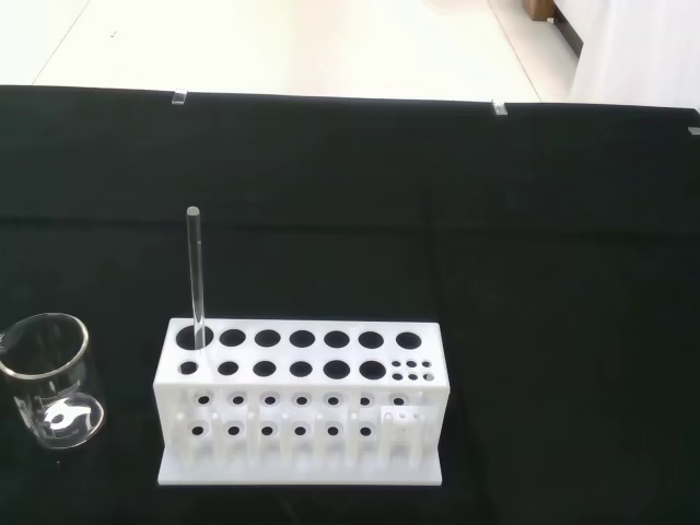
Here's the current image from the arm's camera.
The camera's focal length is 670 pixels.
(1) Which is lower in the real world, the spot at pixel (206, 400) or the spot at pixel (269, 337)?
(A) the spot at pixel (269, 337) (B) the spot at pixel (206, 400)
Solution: B
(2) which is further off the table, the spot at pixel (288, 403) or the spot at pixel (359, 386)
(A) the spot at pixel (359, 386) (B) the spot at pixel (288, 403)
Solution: A
